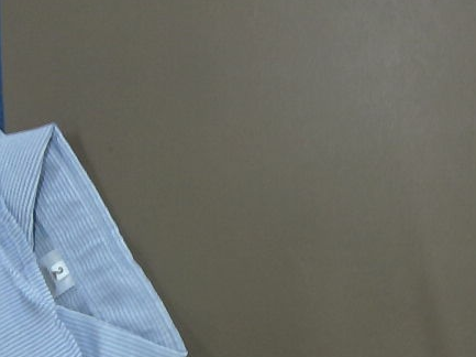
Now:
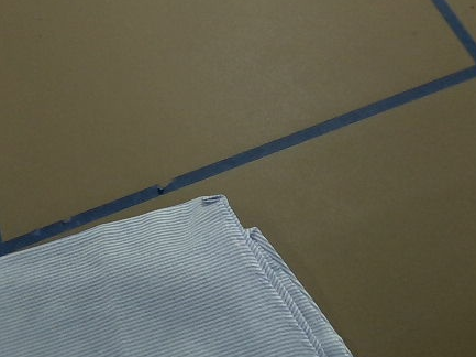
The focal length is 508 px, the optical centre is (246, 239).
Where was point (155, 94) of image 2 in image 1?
[264, 292]
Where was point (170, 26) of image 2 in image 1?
[303, 174]
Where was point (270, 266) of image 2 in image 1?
out of view
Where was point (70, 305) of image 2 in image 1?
out of view
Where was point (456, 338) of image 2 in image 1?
out of view
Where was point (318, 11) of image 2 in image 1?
out of view
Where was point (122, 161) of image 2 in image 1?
out of view
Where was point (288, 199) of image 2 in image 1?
out of view
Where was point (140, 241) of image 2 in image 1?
out of view
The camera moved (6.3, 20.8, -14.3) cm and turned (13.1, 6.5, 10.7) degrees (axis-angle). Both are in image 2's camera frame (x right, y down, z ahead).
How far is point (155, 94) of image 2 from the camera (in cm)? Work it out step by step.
In image 1: (264, 292)
Lens distortion: small
With the camera's turn undone = (264, 292) rotated by (-13.1, -6.5, -10.7) degrees = (227, 415)
Shift in y = 415 - 94 = 321 px
Pixels from centre = 415 - 239 = 176 px
Depth = (focal length × move down - pixels from centre × move ahead) / shift = (508 × 20.8 - 176 × (-14.3)) / 321 = (10566.4 - (-2516.8)) / 321 = 13083.2 / 321 = 40.8 cm
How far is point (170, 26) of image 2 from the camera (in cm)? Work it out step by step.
In image 1: (303, 174)
Lens distortion: small
With the camera's turn undone = (303, 174) rotated by (-13.1, -6.5, -10.7) degrees = (243, 286)
Shift in y = 286 - 26 = 260 px
Pixels from centre = 286 - 239 = 47 px
Depth = (focal length × move down - pixels from centre × move ahead) / shift = (508 × 20.8 - 47 × (-14.3)) / 260 = (10566.4 - (-672.1)) / 260 = 11238.5 / 260 = 43.2 cm
